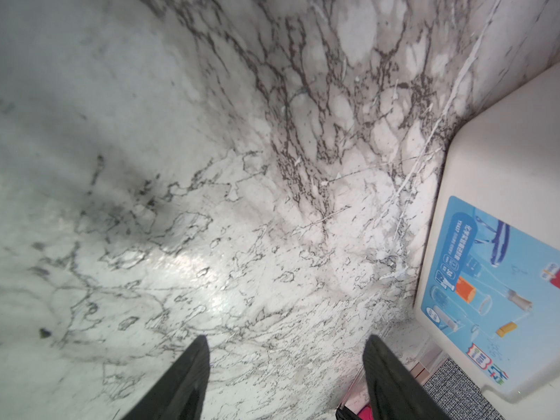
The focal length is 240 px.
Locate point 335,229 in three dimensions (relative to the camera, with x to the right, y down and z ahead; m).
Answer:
(0.038, 0.013, 0.159)

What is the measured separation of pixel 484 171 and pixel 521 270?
0.069 meters

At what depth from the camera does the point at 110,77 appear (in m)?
0.072

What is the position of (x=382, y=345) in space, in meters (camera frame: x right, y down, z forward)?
(0.037, 0.046, 0.083)

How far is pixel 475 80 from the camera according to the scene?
0.159 m

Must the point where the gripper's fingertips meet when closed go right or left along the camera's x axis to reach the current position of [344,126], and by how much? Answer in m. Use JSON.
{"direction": "right", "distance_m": 0.032}

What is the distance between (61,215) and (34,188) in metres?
0.010

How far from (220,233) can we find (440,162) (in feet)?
0.583

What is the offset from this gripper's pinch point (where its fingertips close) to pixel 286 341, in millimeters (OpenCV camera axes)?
(4, 52, 104)

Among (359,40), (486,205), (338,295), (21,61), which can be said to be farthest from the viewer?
(338,295)

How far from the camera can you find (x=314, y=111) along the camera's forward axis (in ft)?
0.363

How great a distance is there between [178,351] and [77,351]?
0.049m

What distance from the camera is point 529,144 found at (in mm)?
135

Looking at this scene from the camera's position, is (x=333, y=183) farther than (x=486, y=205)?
No

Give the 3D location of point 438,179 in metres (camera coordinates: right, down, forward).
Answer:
(0.134, -0.024, 0.196)

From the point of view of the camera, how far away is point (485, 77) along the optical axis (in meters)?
0.164

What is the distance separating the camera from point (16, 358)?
96 millimetres

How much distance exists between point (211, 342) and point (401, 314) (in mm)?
278

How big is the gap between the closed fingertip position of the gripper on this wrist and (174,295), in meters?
0.062

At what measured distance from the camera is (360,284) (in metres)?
0.214

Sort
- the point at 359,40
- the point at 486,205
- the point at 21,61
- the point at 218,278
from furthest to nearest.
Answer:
1. the point at 486,205
2. the point at 218,278
3. the point at 359,40
4. the point at 21,61

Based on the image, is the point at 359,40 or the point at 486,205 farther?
the point at 486,205

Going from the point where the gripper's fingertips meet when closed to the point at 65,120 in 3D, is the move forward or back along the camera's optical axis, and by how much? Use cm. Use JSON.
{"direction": "back", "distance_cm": 2.1}

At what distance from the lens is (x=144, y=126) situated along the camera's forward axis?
3.22 inches

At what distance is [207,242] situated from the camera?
0.376 ft

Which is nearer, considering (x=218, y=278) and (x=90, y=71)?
(x=90, y=71)

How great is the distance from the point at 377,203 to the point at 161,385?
0.509 ft
